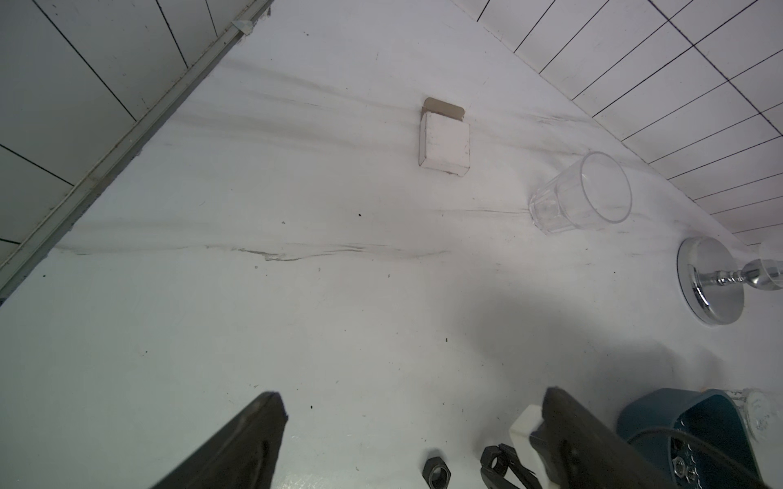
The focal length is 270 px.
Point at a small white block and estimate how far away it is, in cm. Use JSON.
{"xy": [444, 133], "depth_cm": 33.8}
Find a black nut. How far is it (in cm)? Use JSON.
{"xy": [436, 472], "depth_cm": 27.3}
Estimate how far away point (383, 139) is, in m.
0.33
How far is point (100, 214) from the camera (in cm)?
22.5
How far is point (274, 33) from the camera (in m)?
0.31
